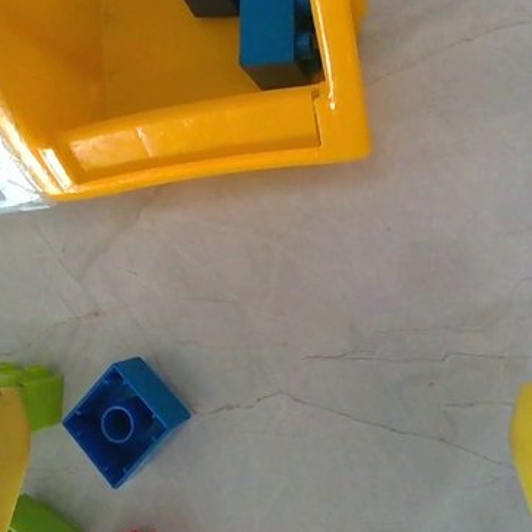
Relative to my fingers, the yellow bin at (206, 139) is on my left.
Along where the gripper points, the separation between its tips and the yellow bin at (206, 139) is 113 mm.
